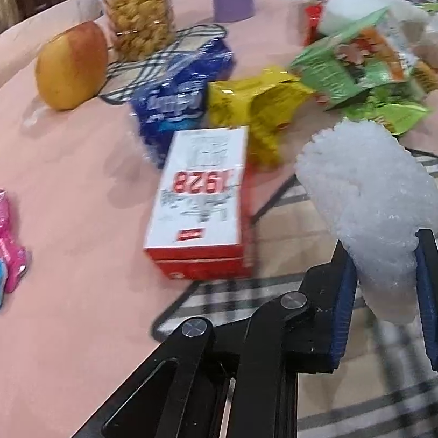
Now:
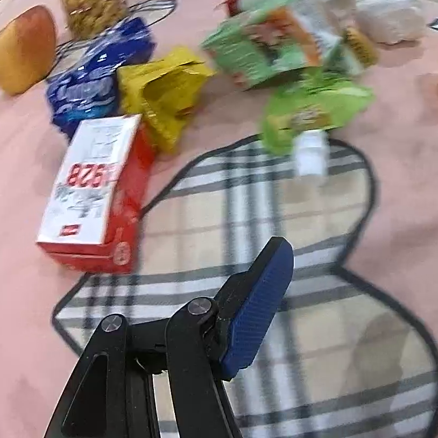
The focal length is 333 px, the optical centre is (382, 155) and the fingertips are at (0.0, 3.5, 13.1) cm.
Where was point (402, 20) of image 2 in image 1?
out of view
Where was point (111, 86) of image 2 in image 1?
[200, 100]
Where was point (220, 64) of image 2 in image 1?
[306, 84]
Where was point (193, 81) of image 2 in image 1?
[296, 97]
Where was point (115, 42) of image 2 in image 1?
[200, 59]
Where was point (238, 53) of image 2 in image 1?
[324, 73]
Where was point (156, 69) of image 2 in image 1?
[257, 85]
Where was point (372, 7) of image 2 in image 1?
[430, 36]
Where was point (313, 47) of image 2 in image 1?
[398, 64]
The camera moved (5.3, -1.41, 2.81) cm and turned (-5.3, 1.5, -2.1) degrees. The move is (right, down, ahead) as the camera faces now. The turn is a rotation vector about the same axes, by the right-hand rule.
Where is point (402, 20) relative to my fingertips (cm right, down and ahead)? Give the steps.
Same point in image 1: out of view, so can't triangulate
Depth by eye ~ 28.1 cm
Right of the camera ~ 1.8 cm
Down from the camera ~ -12.2 cm
From the fingertips = (right, down, depth) - fingertips = (1.8, -12.2, 28.1) - (0.0, 3.5, 13.1) = (1.8, -15.7, 15.0) cm
Between the fingers? no
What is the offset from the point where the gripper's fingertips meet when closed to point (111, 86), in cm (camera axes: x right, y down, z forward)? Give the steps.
Same point in image 1: (200, 100)
Lens distortion: too large to triangulate
Depth by eye ~ 16.1 cm
Right of the camera ~ -17.8 cm
Down from the camera ~ -4.6 cm
From the fingertips = (right, down, depth) - fingertips = (-17.8, -4.6, 16.1) - (0.0, 3.5, 13.1) = (-17.8, -8.1, 3.0) cm
Between the fingers? no
